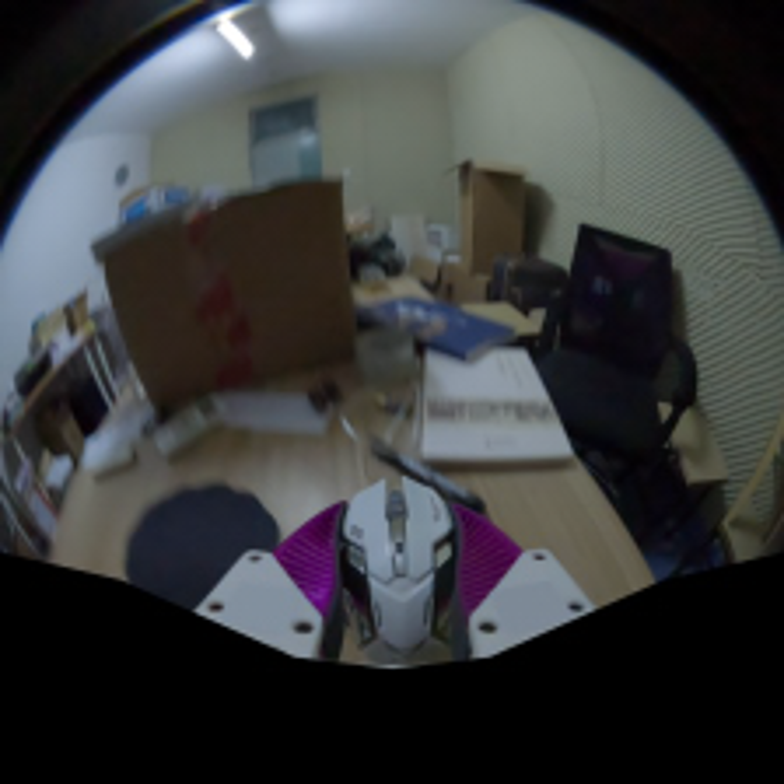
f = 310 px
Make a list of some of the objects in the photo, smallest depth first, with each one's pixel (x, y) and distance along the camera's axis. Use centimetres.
- black round mouse pad: [187, 540], 24.0 cm
- black pen: [383, 453], 33.0 cm
- white book: [495, 407], 37.2 cm
- cardboard box: [243, 292], 40.0 cm
- white paper: [246, 411], 43.0 cm
- blue book: [439, 327], 56.2 cm
- black office chair: [610, 362], 98.5 cm
- black bag: [526, 281], 151.2 cm
- cardboard box: [491, 197], 160.6 cm
- cardboard box: [456, 285], 225.4 cm
- white paper: [407, 232], 294.7 cm

